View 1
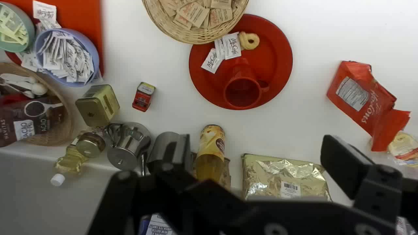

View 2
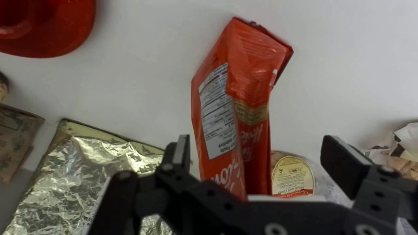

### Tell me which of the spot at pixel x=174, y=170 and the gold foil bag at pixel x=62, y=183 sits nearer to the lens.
spot at pixel x=174, y=170

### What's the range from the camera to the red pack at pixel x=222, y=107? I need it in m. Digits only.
0.215

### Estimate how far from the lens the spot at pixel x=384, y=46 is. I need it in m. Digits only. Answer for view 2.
0.228

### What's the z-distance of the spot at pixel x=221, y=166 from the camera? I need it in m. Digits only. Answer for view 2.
0.211

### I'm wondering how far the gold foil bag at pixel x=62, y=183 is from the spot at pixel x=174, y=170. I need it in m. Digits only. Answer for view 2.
0.410

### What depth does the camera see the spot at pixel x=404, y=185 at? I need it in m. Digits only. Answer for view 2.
0.112

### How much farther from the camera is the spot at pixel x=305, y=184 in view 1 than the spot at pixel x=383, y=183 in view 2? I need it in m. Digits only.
0.634

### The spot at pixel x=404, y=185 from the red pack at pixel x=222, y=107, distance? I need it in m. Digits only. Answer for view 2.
0.136

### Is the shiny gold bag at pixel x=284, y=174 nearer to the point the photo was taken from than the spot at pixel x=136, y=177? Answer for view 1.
Nope

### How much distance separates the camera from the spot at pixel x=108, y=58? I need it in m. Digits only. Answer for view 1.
0.666

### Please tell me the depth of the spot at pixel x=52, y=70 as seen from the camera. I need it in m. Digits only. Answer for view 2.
0.344

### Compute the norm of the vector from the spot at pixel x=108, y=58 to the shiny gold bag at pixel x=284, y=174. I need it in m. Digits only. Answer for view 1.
0.631

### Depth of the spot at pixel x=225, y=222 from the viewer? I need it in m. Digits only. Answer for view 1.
0.078

